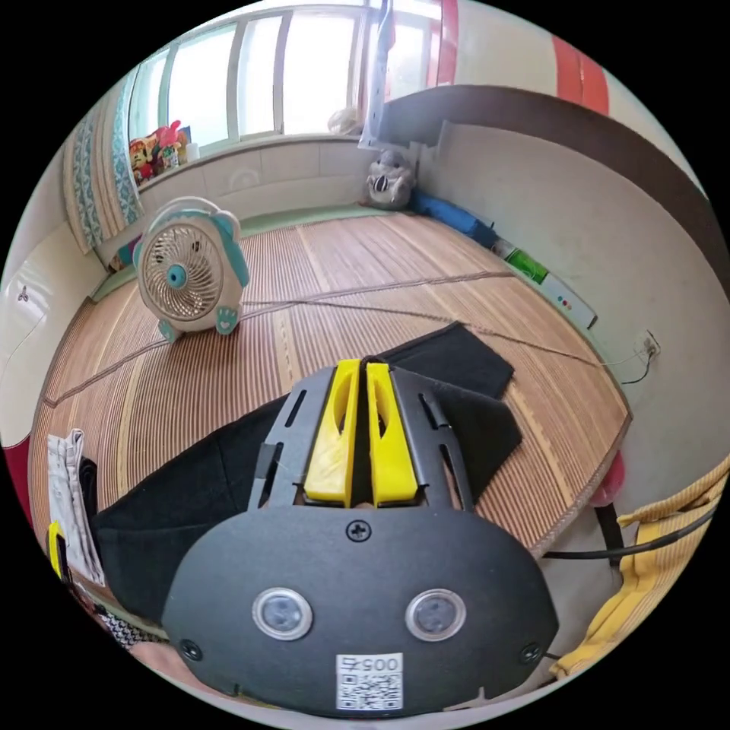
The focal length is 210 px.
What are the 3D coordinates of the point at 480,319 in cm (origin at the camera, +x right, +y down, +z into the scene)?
(29.9, -13.3, 51.4)

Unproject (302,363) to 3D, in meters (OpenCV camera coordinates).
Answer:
(-0.131, -0.011, 0.406)

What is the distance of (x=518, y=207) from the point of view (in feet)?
2.340

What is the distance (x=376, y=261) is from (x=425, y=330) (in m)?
0.347

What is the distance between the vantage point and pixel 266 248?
745 mm

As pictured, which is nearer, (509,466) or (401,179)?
(509,466)

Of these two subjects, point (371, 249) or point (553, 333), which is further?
point (371, 249)

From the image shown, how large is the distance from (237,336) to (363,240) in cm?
62.4

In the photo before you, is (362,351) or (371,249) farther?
(371,249)

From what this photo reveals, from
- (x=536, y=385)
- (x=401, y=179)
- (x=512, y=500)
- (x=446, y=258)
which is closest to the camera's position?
(x=512, y=500)

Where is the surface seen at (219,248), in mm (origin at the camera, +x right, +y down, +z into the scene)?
(-303, -245, 328)

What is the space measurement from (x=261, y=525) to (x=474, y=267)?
894mm

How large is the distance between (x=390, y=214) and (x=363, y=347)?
102.3 cm

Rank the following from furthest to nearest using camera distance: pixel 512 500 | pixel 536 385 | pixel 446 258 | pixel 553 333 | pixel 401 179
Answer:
pixel 401 179
pixel 446 258
pixel 553 333
pixel 536 385
pixel 512 500

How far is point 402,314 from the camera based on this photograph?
50.2 centimetres

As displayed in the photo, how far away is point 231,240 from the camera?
335mm

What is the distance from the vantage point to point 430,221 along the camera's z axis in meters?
0.988

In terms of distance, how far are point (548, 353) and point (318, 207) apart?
4.742ft

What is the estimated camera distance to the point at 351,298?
0.530 meters

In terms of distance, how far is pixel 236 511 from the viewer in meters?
0.232

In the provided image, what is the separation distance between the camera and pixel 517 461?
0.308 meters

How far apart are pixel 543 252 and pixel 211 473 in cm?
137.6

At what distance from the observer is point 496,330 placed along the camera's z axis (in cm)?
49.5
